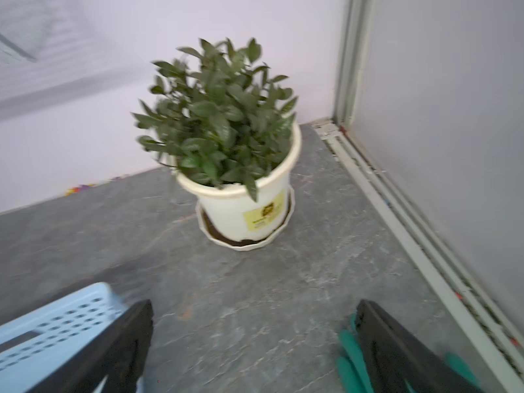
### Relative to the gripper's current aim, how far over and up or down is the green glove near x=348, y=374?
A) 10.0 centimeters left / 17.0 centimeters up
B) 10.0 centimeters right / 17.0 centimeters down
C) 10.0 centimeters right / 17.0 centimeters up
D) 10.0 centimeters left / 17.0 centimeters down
B

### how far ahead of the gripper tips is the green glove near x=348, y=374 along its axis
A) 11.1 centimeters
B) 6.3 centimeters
B

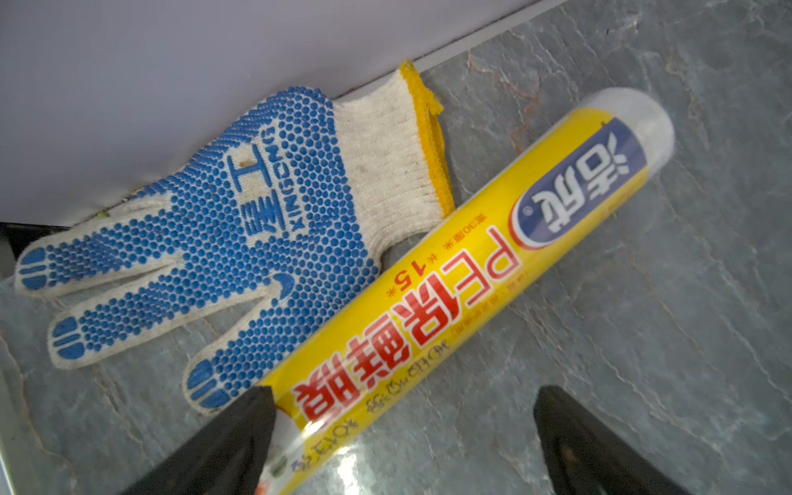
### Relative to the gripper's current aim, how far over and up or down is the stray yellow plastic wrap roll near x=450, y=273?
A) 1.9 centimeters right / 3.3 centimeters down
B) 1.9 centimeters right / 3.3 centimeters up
B

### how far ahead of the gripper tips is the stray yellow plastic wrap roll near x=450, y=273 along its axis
2.3 centimeters

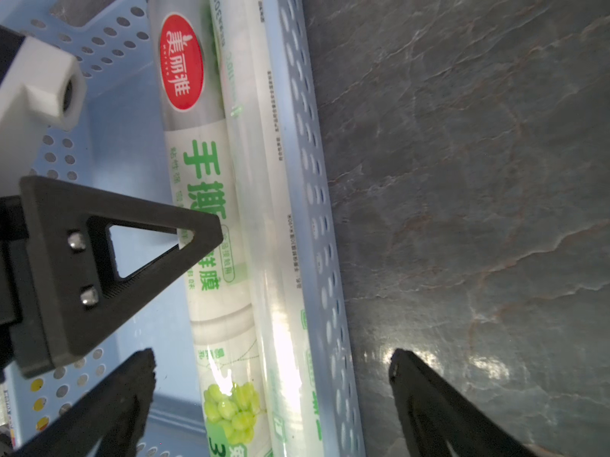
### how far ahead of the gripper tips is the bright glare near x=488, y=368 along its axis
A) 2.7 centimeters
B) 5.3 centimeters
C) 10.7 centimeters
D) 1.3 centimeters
A

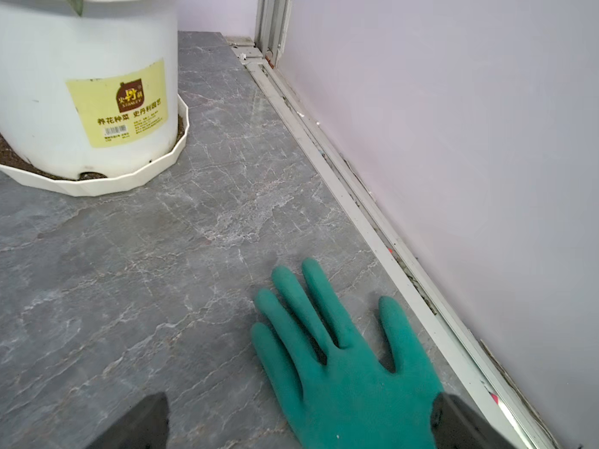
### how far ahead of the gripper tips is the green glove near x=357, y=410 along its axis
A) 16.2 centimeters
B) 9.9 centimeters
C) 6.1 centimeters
C

